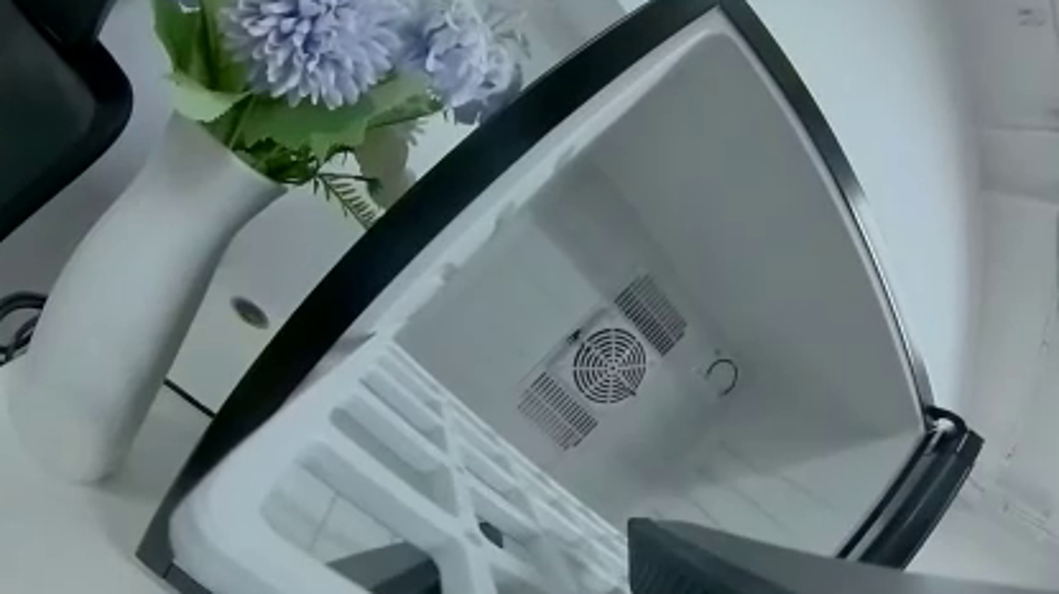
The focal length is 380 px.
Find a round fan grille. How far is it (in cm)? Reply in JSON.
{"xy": [608, 368], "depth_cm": 38.7}
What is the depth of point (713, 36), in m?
0.16
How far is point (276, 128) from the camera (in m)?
0.11
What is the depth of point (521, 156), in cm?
14.4
